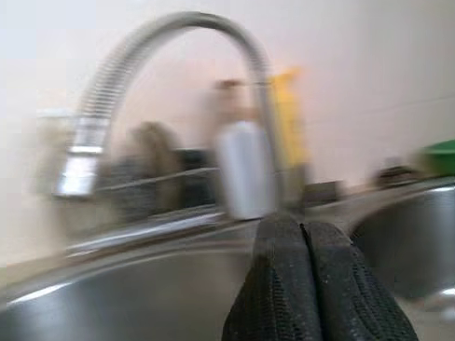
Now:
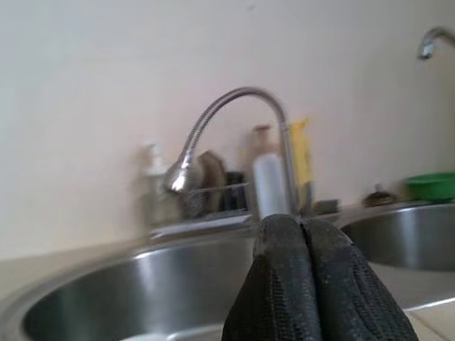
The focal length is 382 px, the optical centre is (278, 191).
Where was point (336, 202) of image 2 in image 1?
[335, 186]
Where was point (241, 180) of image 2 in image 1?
[204, 163]
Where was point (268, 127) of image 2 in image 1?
[239, 81]
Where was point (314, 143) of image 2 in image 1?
[304, 104]
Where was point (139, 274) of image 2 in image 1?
[55, 314]
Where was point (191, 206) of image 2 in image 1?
[133, 205]
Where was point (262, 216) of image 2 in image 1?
[241, 213]
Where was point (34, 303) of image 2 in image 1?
out of view
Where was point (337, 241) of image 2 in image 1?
on the gripper
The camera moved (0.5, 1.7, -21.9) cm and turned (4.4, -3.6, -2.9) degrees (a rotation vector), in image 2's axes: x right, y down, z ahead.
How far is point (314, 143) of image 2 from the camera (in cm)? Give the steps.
Same point in image 1: (304, 104)
Lens distortion: small
Corrected for the turn = (304, 104) rotated by (-4.4, 3.6, 2.9) degrees = (331, 136)
Shift in x = 331 - 314 = 17 px
Pixels from centre = 331 - 278 = 53 px
Depth = (focal length × move right - pixels from centre × move ahead) / shift = (382 × 0.5 - 53 × (-21.9)) / 17 = (191 - (-1160.7)) / 17 = 1351.7 / 17 = 79.5 cm
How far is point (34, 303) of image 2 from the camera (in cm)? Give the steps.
Same point in image 1: out of view, so can't triangulate
Estimated depth ≈ 46.7 cm
